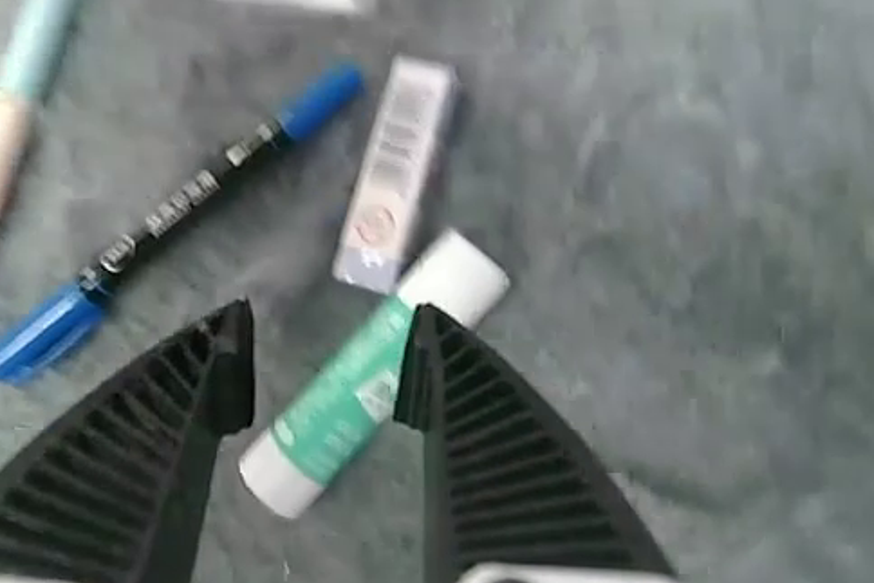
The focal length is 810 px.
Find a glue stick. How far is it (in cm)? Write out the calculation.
Pixel: (349, 405)
Endpoints: (259, 501), (483, 253)
Span in pixels = √((483 - 259)² + (501 - 253)²) = 334 px
Physical span ≈ 8.9 cm
Depth = focal length · physical span / span in pixels = 810 · 8.9 / 334 = 21.6 cm
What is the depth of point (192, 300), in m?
0.24
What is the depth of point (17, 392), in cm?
25.1
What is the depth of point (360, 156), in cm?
22.7
